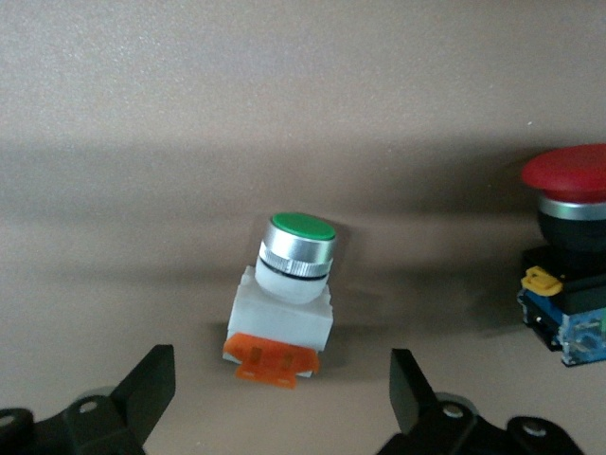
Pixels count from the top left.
Swiping on a touchscreen showing this image from the red-capped black button at 571,172 straight over to the green button at 301,225, would the swipe go right or left?
left
If the green button at 301,225 got shoved toward the red-capped black button at 571,172, would it move to the right from the camera's view?
yes
